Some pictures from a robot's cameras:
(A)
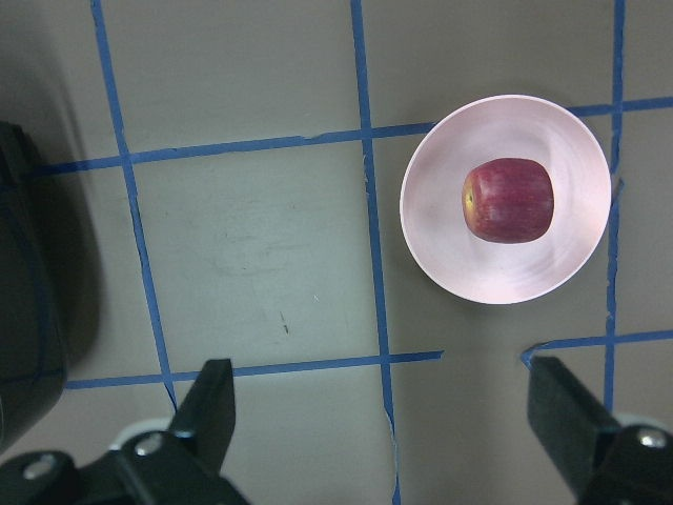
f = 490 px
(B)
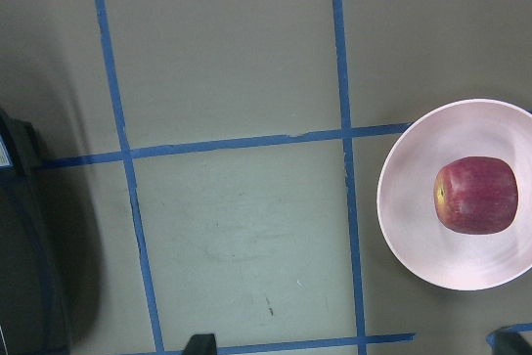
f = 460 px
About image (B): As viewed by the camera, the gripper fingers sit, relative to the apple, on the left.
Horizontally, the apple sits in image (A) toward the right.
